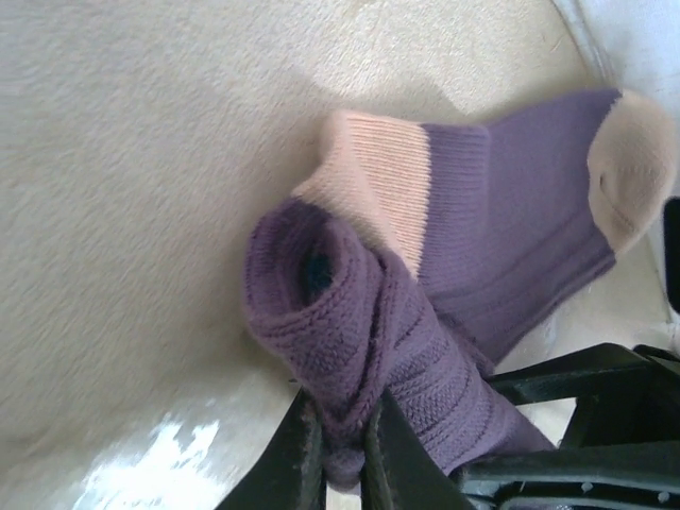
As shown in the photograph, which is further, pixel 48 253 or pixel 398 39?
pixel 398 39

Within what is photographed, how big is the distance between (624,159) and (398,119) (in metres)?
0.11

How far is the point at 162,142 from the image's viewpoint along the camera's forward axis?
8.4 centimetres

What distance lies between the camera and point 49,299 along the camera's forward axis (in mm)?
77

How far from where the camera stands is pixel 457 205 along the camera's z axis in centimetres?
12.8

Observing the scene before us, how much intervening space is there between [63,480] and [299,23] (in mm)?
112

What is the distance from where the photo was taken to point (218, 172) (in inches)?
3.63

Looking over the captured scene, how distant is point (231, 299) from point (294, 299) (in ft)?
0.07

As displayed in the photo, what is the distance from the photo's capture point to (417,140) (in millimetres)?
116

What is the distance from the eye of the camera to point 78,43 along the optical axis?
74 mm

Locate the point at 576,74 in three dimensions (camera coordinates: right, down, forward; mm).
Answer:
(105, -78, 179)

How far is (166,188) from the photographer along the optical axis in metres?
0.09

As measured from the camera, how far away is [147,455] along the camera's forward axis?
92 millimetres

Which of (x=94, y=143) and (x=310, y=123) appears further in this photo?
(x=310, y=123)

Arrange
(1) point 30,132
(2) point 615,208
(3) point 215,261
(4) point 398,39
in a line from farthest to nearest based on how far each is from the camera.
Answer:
(2) point 615,208 > (4) point 398,39 > (3) point 215,261 > (1) point 30,132

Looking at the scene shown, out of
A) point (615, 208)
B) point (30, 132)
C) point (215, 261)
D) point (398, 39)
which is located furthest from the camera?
point (615, 208)

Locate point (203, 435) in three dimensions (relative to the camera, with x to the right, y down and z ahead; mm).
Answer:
(-32, 44, 99)

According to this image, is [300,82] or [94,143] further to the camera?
[300,82]

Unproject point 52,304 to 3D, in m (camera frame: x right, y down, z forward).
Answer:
(-0.053, 0.010, 0.077)

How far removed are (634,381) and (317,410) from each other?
0.394 feet

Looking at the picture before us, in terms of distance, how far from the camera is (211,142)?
0.09m

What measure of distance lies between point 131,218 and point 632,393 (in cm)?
15.7

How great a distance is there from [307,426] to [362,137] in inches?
2.79
